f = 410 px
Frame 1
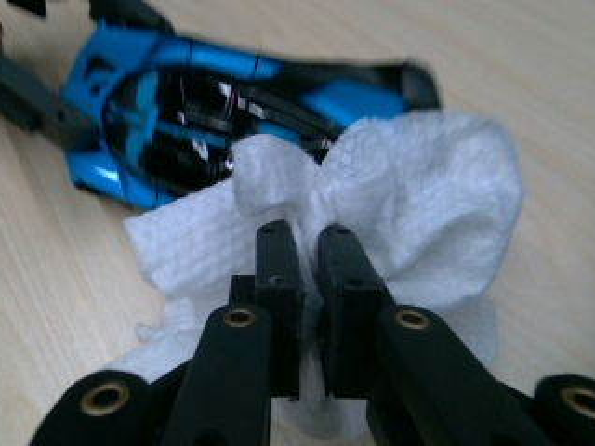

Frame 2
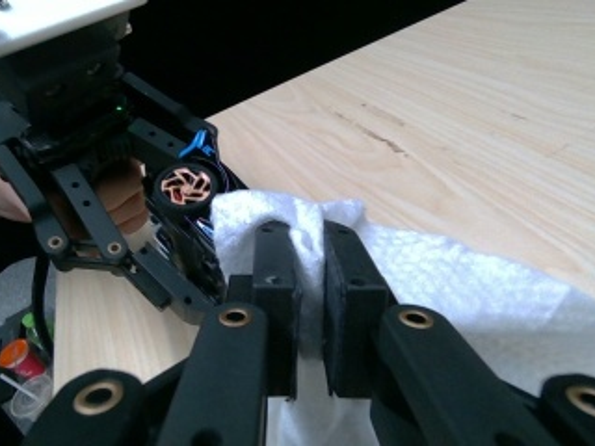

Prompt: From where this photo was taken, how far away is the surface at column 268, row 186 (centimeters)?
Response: 30.5 cm

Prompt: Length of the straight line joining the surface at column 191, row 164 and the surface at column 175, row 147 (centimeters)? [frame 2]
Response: 1.3 cm

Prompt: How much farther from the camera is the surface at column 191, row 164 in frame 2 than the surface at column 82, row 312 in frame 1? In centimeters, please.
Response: 3.5 cm

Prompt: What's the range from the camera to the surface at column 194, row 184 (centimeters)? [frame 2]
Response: 16.7 cm

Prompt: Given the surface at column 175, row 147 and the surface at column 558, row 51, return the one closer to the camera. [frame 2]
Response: the surface at column 175, row 147

